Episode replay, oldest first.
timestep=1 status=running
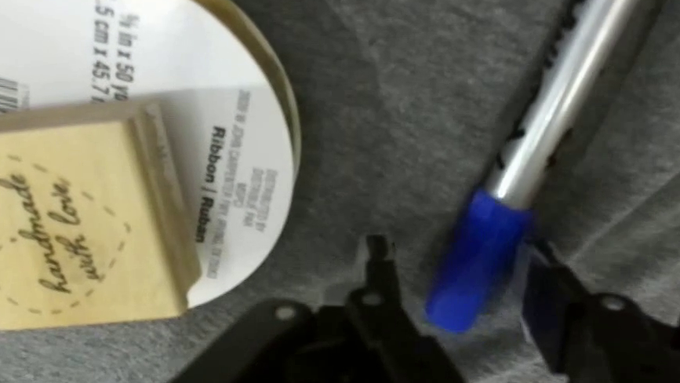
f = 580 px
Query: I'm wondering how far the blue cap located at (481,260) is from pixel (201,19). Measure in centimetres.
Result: 10.2
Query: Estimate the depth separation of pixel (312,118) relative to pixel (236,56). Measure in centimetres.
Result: 2.7
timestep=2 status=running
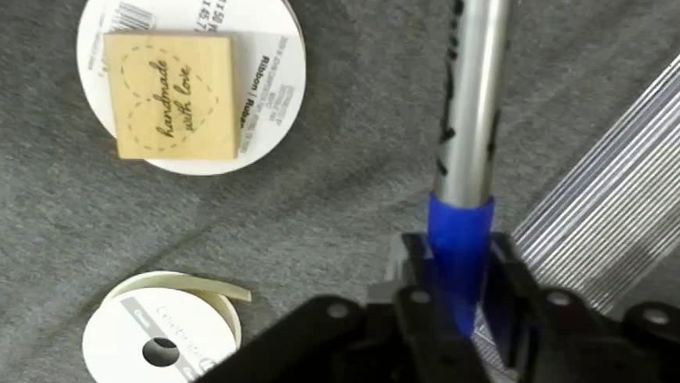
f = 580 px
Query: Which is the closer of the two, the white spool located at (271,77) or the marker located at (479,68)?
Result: marker
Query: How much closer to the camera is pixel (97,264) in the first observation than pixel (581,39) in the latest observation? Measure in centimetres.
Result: 14.2
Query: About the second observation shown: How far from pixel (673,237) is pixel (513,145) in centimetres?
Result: 11.2
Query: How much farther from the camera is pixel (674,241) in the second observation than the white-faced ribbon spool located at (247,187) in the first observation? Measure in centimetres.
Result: 16.7
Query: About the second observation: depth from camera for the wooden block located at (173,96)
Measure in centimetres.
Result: 23.9
